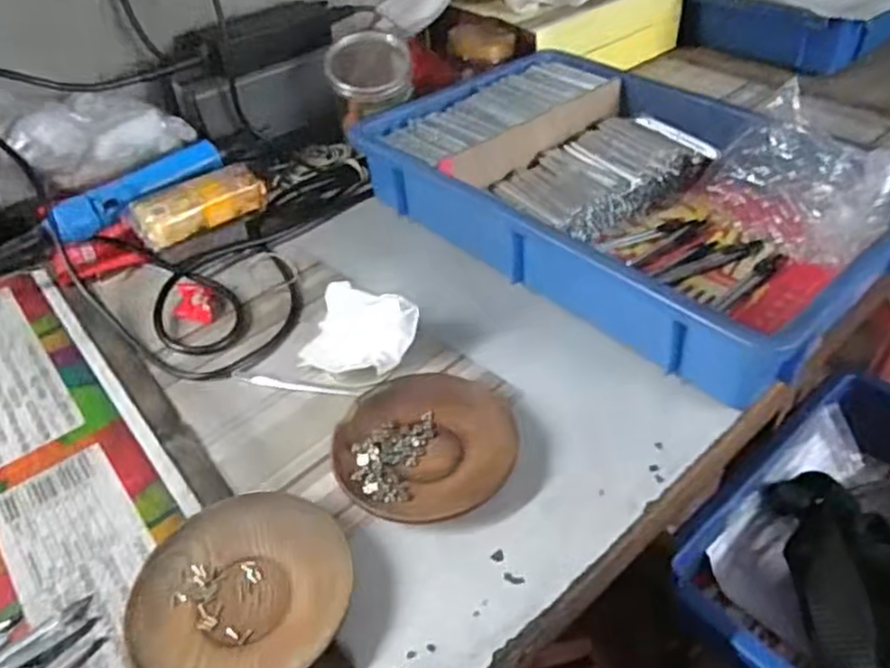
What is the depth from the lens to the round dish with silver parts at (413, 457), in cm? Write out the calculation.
Opposite edges: (330, 447), (520, 447)
True size parallel to the image plane ≈ 12.4 cm
Size in the image = 520 − 330 = 190 px
Focal length ≈ 710 px
Distance from the camera = focal length × true size ÷ size in the image = 710 × 12.4 ÷ 190 = 46.3 cm
